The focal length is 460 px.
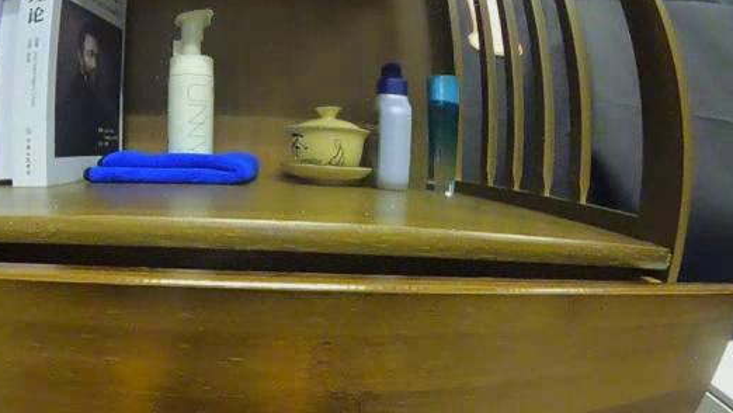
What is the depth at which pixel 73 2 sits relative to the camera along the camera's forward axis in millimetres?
318

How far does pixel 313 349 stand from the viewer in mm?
121

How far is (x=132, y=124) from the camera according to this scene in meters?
0.481

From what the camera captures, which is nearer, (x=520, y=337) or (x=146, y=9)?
(x=520, y=337)

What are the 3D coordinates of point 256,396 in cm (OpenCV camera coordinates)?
(-2.9, 6.2, 11.8)

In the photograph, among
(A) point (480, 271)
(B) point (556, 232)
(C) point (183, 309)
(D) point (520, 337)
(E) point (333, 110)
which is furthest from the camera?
(E) point (333, 110)

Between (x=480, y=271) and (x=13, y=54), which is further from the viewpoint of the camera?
(x=13, y=54)

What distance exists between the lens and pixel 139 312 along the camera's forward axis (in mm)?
108

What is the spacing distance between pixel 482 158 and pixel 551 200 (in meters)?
0.138

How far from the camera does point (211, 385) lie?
0.114 metres

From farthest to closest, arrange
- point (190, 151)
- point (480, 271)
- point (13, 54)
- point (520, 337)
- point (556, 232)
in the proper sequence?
point (190, 151), point (13, 54), point (556, 232), point (480, 271), point (520, 337)

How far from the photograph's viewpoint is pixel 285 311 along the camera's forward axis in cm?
11.9

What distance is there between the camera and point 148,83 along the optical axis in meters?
0.484

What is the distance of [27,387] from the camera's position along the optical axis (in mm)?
98

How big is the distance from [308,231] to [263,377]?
0.255 feet

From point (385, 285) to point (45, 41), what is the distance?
34.5cm

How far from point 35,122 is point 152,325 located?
289mm

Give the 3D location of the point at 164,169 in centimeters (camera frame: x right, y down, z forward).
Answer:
(-16.0, -3.9, 34.8)

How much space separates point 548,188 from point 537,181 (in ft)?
0.058

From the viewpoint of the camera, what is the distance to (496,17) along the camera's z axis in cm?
45.7

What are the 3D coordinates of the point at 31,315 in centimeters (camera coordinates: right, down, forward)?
(-9.1, 3.3, 9.8)

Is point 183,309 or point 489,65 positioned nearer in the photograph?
point 183,309

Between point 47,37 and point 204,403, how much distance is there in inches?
13.66
